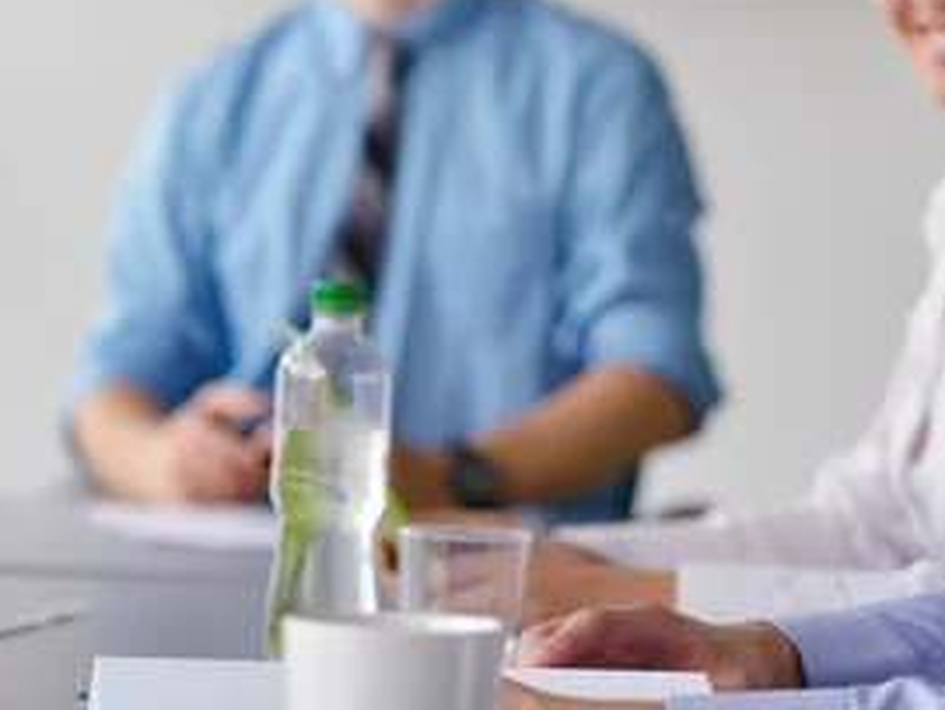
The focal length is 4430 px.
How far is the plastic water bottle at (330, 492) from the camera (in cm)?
279.4
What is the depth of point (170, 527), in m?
3.246
